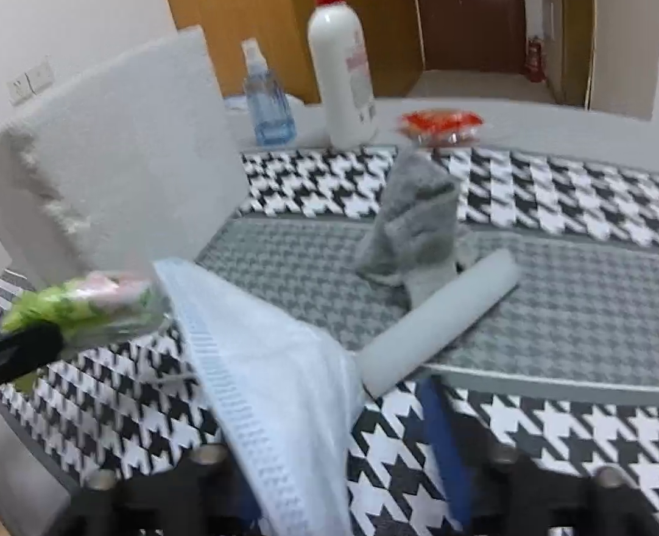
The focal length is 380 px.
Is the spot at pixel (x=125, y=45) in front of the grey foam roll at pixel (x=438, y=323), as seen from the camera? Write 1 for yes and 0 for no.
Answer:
0
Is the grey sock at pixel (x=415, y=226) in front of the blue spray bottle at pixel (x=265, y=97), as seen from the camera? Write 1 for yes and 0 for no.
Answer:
1
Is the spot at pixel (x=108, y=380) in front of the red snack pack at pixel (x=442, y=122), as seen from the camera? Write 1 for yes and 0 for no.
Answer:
1
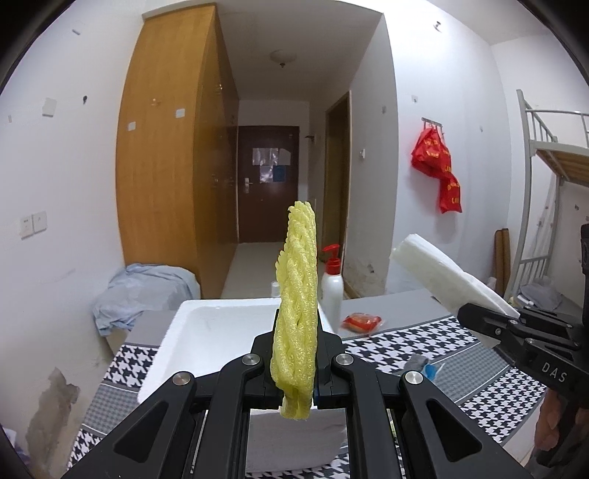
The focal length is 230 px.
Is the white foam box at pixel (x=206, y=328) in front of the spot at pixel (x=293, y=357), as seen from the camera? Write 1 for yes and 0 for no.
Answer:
0
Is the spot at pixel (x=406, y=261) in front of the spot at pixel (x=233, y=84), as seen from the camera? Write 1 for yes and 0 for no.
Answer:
1
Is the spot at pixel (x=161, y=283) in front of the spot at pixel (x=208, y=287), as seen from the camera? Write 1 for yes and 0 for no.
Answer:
1
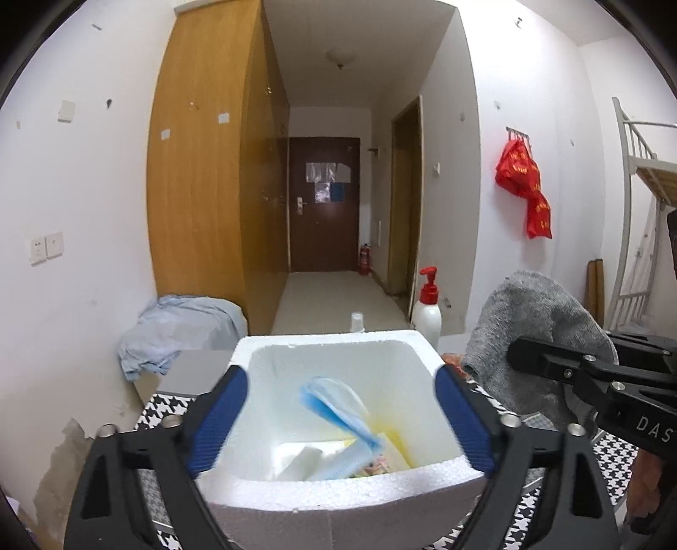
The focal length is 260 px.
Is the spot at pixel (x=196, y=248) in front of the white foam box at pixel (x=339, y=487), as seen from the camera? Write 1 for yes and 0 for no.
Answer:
0
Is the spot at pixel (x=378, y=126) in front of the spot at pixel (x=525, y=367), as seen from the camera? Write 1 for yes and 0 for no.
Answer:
0
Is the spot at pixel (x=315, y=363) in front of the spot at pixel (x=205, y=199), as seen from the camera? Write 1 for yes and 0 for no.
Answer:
1
